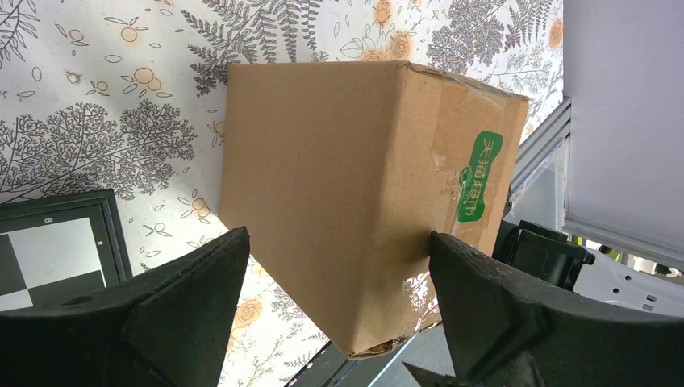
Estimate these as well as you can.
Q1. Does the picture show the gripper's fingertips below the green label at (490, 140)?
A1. yes

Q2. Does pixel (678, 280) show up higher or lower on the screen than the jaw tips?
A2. lower

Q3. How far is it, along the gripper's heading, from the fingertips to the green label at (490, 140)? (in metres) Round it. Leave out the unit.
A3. 0.04

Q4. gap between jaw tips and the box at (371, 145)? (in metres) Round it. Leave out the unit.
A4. 0.05

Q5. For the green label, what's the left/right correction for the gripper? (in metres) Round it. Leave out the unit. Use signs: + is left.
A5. -0.07

